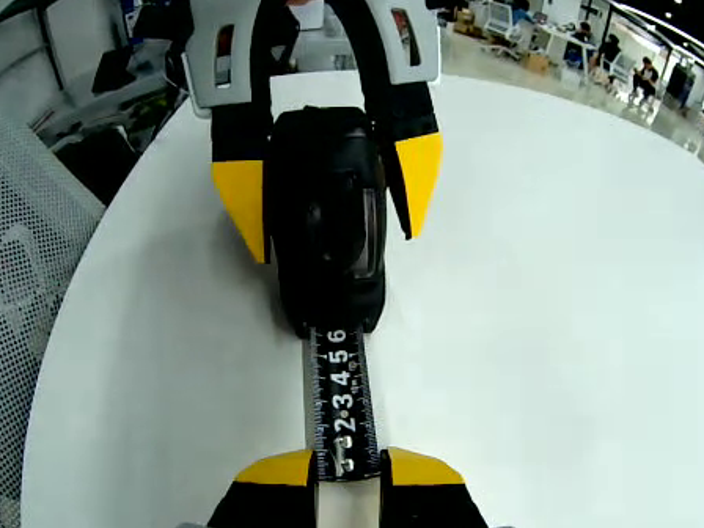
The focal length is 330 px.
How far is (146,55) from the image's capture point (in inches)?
30.75

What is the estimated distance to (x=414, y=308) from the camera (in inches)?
6.66

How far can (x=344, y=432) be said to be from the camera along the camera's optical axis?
11.7cm

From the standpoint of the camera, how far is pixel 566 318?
0.545 feet

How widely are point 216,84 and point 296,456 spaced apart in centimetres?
13.4

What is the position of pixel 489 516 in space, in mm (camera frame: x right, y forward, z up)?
(59, 103, -106)

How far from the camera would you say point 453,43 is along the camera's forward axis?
334.1 centimetres

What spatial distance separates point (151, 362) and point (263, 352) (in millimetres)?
63

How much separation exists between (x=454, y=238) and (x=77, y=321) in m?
0.251

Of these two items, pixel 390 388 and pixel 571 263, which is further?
pixel 571 263

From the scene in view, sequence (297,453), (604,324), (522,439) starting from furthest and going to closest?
(604,324), (522,439), (297,453)

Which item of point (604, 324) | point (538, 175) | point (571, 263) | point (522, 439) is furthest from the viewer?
point (538, 175)

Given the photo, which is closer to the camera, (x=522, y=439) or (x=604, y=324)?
(x=522, y=439)

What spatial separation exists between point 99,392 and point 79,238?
0.526 ft

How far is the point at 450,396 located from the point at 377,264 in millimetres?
70

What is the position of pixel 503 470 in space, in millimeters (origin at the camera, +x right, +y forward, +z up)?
(68, 116, -91)

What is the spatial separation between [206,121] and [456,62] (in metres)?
3.405

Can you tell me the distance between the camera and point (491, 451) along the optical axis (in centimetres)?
12.2

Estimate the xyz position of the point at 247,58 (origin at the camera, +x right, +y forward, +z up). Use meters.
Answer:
(-0.038, 0.102, 0.077)

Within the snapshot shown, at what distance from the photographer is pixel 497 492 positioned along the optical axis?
110 mm

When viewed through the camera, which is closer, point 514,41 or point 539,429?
point 539,429

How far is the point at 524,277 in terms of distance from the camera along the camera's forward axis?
184mm

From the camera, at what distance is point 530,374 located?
5.71 inches
